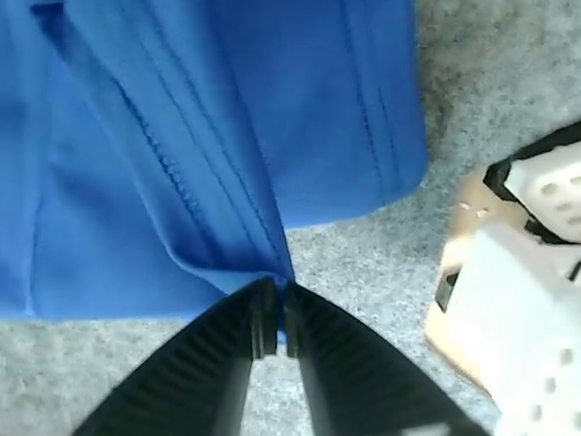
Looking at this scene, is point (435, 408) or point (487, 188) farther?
point (487, 188)

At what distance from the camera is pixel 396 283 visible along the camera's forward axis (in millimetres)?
194

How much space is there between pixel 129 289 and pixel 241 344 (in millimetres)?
83

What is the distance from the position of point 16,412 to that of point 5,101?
129 mm

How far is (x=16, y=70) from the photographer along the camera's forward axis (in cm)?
15.3

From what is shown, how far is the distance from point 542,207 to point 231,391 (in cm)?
13.0

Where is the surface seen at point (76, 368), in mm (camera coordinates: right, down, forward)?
(-85, 60, 200)

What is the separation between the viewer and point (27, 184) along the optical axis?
0.167 meters

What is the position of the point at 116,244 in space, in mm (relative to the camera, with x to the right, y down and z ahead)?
(-58, 9, 167)

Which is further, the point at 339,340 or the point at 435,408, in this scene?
the point at 339,340

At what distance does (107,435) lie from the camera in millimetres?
80

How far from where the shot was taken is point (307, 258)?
0.188 meters

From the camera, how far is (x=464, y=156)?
17.5 cm

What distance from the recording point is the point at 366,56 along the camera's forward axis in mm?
155

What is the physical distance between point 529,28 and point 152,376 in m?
0.152

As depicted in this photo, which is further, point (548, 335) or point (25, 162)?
point (25, 162)

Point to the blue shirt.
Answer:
(177, 110)

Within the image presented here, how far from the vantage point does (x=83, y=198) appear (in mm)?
165
